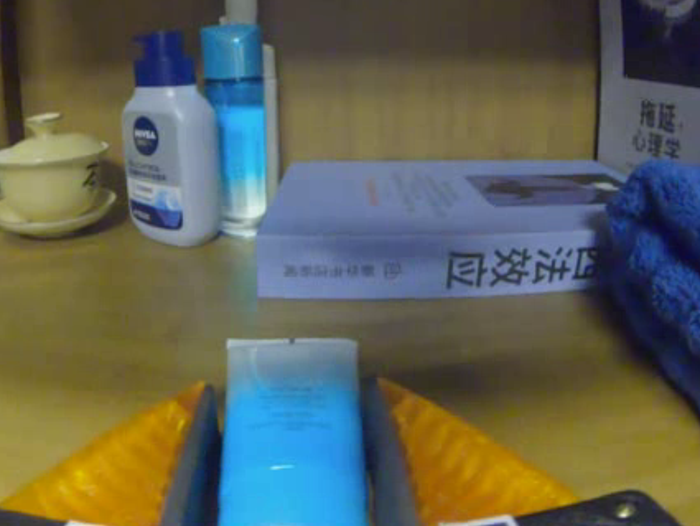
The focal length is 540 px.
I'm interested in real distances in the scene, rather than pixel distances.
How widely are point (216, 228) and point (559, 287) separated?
19.5 cm

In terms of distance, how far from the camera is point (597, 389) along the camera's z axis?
0.572ft

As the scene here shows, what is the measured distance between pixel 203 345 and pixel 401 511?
0.138 metres

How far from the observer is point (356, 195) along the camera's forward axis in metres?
0.299

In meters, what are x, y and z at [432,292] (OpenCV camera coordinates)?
(0.038, 0.016, 0.245)

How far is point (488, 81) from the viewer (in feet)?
1.208

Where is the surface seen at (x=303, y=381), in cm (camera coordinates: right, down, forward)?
(-1.1, 3.6, 13.7)

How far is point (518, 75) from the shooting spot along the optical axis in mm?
366

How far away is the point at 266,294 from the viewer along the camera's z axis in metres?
0.245

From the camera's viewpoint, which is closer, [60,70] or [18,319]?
[18,319]

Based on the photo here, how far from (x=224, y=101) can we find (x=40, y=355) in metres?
0.191

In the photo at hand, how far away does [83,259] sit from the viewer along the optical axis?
0.916ft

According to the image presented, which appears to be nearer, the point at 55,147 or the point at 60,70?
the point at 55,147

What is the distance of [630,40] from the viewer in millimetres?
305

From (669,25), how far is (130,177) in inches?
13.70

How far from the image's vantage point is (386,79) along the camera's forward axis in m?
0.366

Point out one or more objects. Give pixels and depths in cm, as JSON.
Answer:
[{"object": "smooth blue tube", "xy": [292, 464], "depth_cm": 10.9}]

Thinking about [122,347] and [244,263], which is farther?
[244,263]
